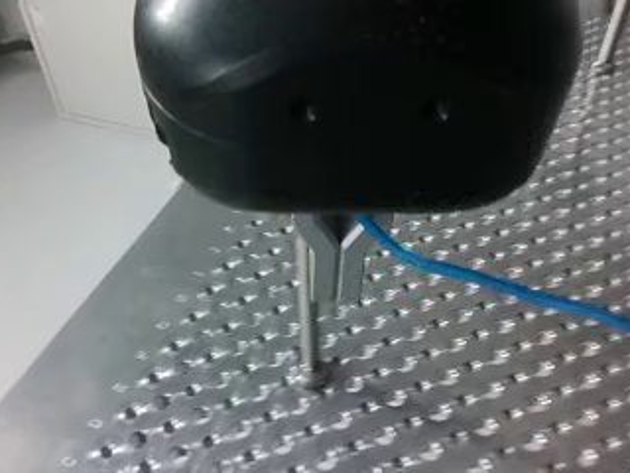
Input: From the camera, how far is the post at pixel (306, 326) (m)?
Output: 0.262 m
Input: Which of the spot at (105, 131) and the spot at (18, 434) is at the greater distance from the camera?
Output: the spot at (105, 131)
Input: How far is the post at pixel (306, 326) to the spot at (583, 436) (m)?
Output: 0.129 m
Input: Distance of the spot at (18, 434) relative to the spot at (65, 115) (m)?
Output: 1.620 m
Input: distance from camera to the spot at (583, 436) (m)?
Output: 0.265 m
Input: What's the range from the camera to the spot at (441, 339) (m)?
Output: 0.304 m
